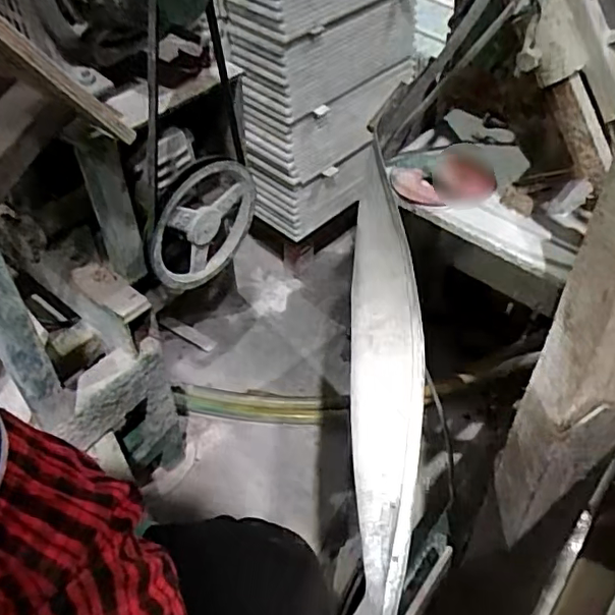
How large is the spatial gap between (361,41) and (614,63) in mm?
694

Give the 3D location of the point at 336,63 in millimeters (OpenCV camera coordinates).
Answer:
(56, -467, 1135)

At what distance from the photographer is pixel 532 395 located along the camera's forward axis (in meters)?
0.671

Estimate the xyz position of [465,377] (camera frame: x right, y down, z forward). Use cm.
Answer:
(32.5, 14.3, 121.7)

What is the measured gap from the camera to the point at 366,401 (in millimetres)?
614

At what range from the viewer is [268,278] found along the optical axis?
1.450 meters

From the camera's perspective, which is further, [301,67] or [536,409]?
[301,67]

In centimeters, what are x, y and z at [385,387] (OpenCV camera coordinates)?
(8.0, 8.2, 61.0)

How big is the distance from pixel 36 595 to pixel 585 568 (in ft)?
2.052

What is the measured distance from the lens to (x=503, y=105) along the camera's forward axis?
2.699ft

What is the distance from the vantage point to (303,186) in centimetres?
125.1

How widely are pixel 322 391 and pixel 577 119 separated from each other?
847mm

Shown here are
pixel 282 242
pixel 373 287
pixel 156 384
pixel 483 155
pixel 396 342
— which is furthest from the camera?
pixel 282 242

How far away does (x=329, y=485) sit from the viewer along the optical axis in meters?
1.177

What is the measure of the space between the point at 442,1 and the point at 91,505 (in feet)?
5.179

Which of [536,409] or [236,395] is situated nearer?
[536,409]

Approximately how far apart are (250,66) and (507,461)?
794 mm

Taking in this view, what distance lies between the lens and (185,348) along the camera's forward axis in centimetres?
134.1

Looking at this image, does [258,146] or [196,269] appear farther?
[258,146]

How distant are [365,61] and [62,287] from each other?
72.4 cm

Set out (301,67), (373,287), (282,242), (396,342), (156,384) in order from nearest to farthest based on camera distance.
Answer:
1. (396,342)
2. (373,287)
3. (156,384)
4. (301,67)
5. (282,242)

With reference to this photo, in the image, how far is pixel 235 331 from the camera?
139.2cm

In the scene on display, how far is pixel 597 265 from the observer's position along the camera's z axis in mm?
564
